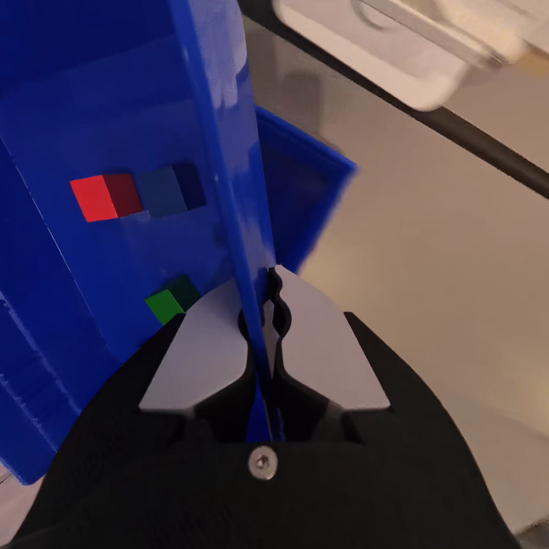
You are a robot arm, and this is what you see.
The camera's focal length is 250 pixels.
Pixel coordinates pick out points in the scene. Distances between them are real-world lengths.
Give an estimate of the distance between pixel [163, 285] and pixel [21, 94]. No need to be exact. Reply in plain English.
Answer: Between pixel [163, 285] and pixel [21, 94], the distance is 6 inches.
Give an estimate of the distance between pixel [263, 46] and pixel [149, 225]. No need to be exact. Reply in plain English.
Answer: Between pixel [263, 46] and pixel [149, 225], the distance is 11 inches.
Give an estimate of the distance between pixel [489, 213] and pixel [507, 523]. No need to be exact. Reply in plain English.
Answer: Between pixel [489, 213] and pixel [507, 523], the distance is 22 inches.
Can you tell how far pixel [358, 82] is from the camera? No need to be exact. Reply in plain English.
Answer: The picture puts pixel [358, 82] at a depth of 13 inches.
